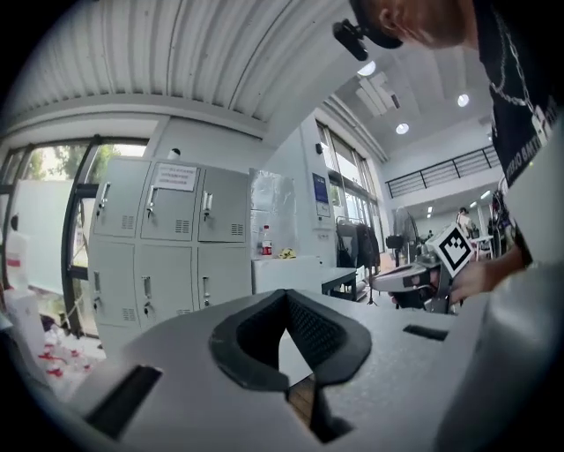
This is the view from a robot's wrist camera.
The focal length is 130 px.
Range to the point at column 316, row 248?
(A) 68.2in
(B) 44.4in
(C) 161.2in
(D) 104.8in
A

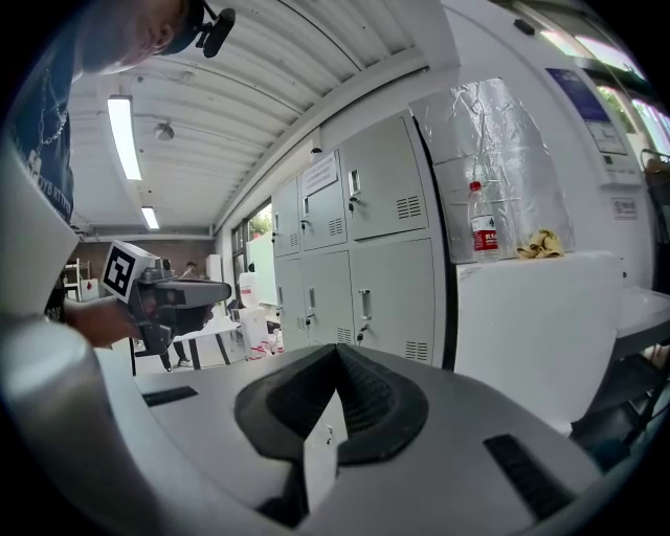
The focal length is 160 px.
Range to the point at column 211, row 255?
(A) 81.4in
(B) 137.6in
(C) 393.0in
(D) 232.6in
B

